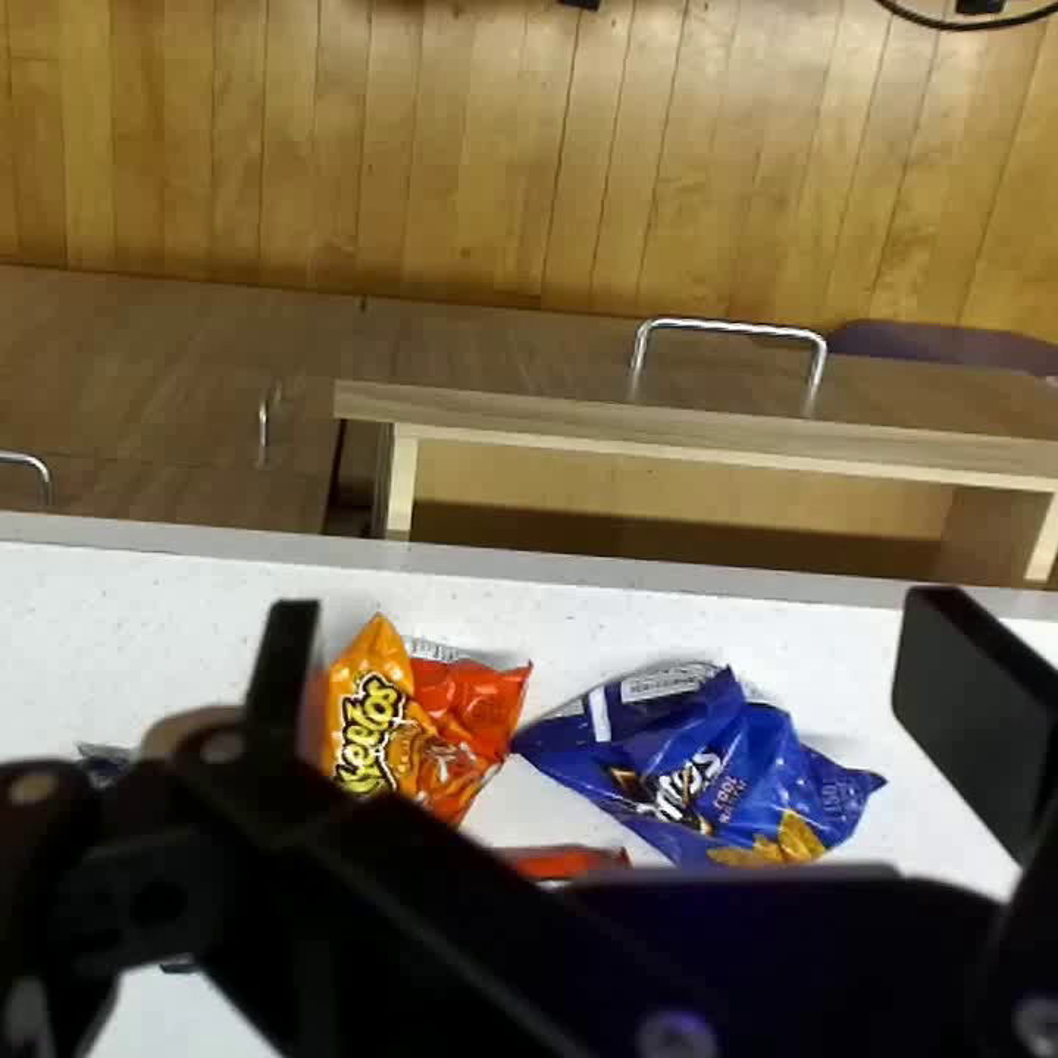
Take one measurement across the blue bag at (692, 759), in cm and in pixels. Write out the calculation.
Actual size ~ 12.8 cm
Opposite edges: (593, 691), (824, 850)
Apparent size = sqrt((824 - 593)**2 + (850 - 691)**2) = 280 px
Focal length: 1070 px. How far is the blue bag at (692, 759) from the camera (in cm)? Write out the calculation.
Depth = focal length * actual size / apparent size = 1070 * 12.8 / 280 = 48.9 cm
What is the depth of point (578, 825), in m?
0.579
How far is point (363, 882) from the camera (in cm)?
8.6
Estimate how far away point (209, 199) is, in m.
1.276
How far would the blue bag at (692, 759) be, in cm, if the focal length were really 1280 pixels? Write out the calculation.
Depth = focal length * actual size / apparent size = 1280 * 12.8 / 280 = 58.5 cm
